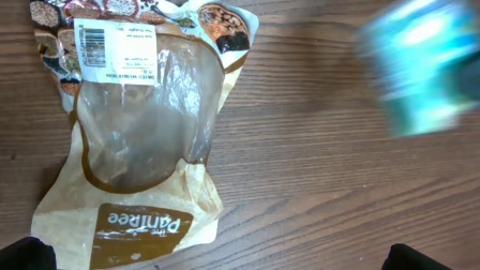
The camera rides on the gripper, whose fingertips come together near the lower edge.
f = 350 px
Say the depth of the snack bag at column 144, row 55.
Options: 16.7 inches | 8.6 inches
8.6 inches
Which way, up or down in its own camera frame, should the end effector shift to point directly at the snack bag at column 144, row 55?
Options: down | up
up
By how much, and which way, is the snack bag at column 144, row 55 off to the side of the gripper?
Options: left 1.8 inches | right 1.8 inches
left 1.8 inches
